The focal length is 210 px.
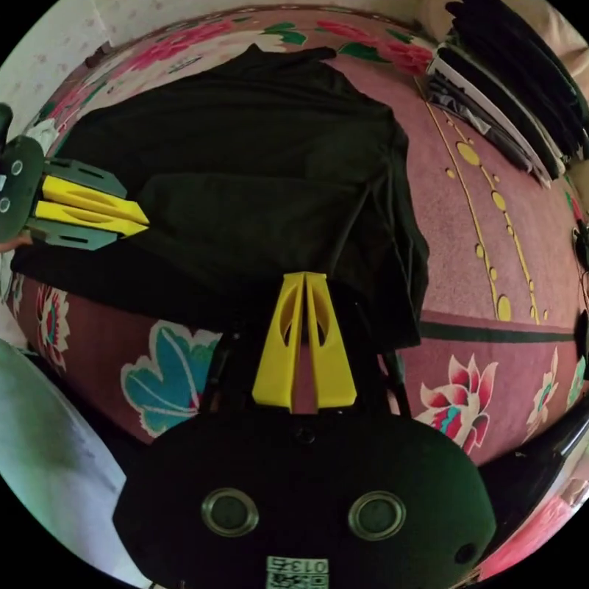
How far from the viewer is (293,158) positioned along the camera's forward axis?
0.577ft

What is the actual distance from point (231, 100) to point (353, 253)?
0.881 ft

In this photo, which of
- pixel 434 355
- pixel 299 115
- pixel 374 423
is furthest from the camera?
pixel 299 115

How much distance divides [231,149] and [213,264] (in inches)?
5.10

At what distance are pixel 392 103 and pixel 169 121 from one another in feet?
1.10

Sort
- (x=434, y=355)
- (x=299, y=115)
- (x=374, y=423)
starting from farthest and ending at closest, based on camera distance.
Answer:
(x=299, y=115) > (x=434, y=355) > (x=374, y=423)

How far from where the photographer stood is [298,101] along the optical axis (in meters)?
0.19

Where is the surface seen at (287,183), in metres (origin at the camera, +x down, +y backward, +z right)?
(-0.101, -0.171, -0.008)

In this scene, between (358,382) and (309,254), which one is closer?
(358,382)

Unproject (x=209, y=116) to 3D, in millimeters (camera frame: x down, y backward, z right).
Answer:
(-227, -191, -115)

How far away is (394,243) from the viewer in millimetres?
160

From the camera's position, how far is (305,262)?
163 mm

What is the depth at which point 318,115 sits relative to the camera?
0.19 meters

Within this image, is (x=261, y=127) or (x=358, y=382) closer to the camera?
(x=358, y=382)

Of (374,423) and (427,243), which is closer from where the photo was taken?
(374,423)

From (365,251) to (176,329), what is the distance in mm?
175

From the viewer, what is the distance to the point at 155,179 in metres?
0.18

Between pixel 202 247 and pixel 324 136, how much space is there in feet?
0.57

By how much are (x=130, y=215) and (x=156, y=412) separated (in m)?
0.19

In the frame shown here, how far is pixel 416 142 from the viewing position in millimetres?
190

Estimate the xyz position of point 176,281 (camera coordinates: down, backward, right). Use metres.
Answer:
(-0.009, -0.163, -0.104)

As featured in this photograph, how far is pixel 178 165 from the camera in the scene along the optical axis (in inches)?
7.04

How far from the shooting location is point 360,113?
185 millimetres
